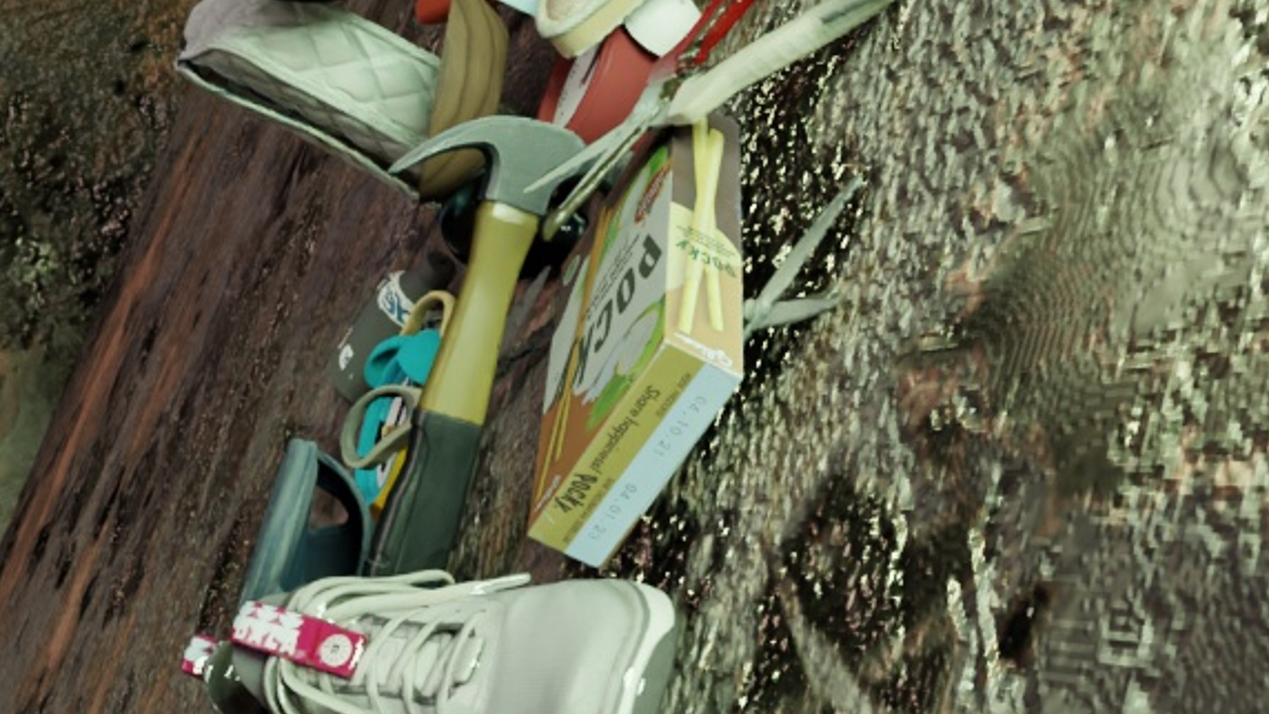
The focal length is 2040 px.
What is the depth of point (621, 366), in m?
0.785
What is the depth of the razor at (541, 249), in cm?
101.6
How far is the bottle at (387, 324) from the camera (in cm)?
116.4
